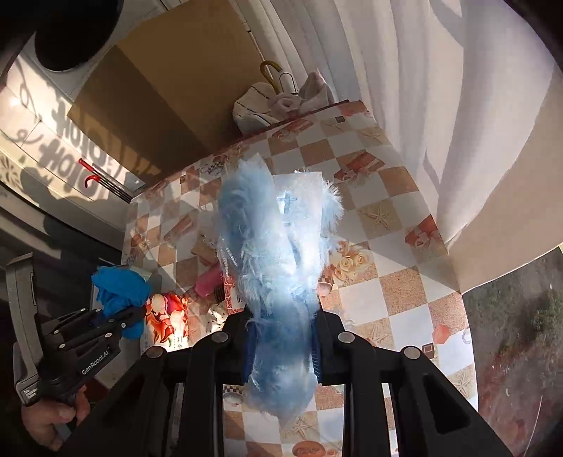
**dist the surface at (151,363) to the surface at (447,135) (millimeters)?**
~306 mm

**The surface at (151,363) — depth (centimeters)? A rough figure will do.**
~6 cm

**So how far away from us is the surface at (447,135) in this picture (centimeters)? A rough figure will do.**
~17 cm

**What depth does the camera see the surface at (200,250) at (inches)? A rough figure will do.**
~17 in

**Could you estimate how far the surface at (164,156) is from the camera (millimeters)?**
~737 mm

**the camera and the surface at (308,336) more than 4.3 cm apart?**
yep

